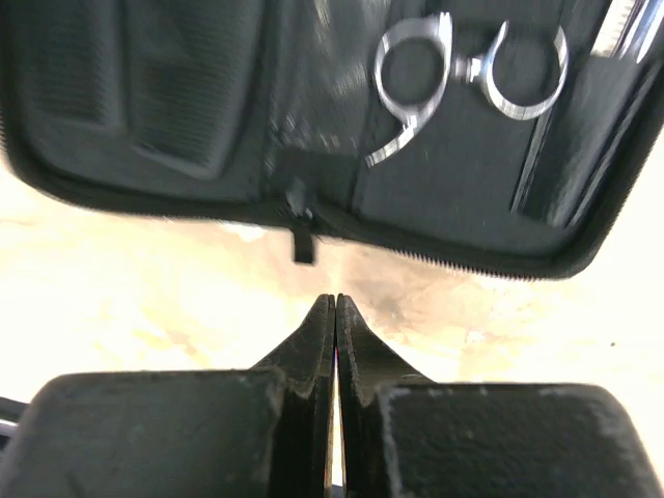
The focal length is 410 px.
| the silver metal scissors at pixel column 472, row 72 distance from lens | 12 cm. |
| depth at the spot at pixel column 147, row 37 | 12 cm. |
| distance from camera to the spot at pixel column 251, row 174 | 14 cm. |
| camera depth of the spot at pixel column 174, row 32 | 12 cm. |
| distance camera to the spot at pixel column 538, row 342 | 18 cm. |
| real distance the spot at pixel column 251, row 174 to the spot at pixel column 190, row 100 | 3 cm. |
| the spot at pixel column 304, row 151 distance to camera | 14 cm. |
